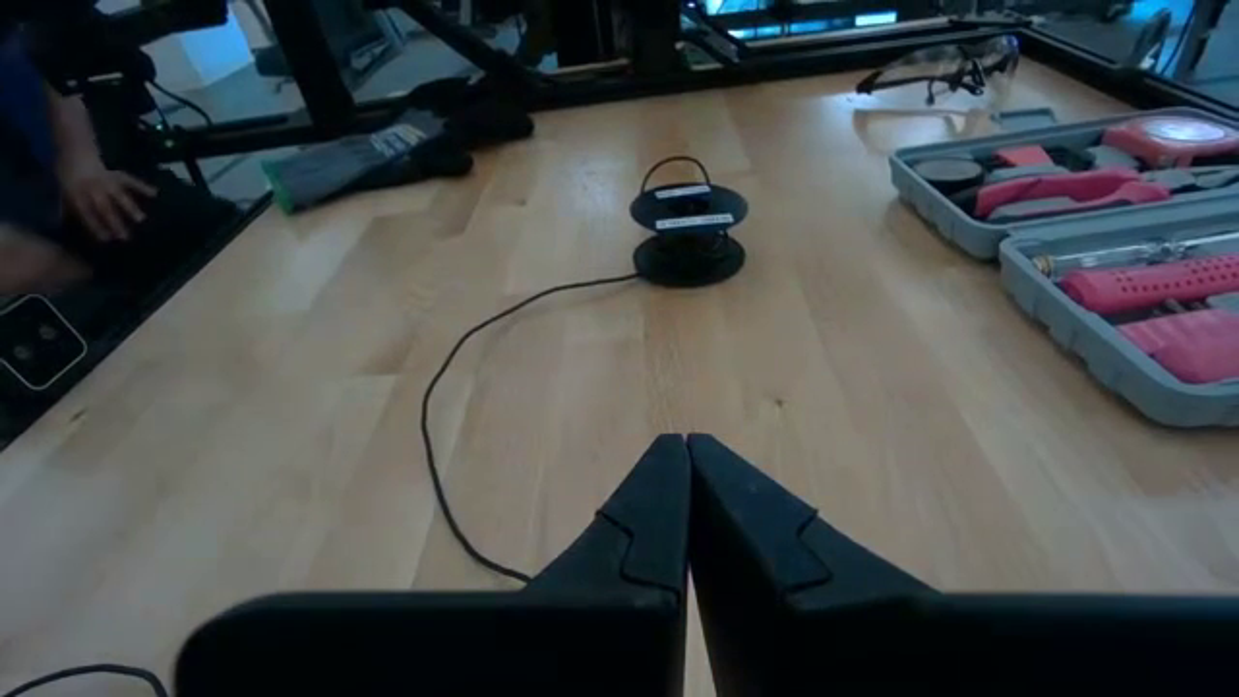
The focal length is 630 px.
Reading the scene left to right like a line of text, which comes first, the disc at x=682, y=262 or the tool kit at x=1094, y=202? the disc
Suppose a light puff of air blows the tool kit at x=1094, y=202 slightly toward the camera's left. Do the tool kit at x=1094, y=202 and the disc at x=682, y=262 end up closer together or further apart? closer together
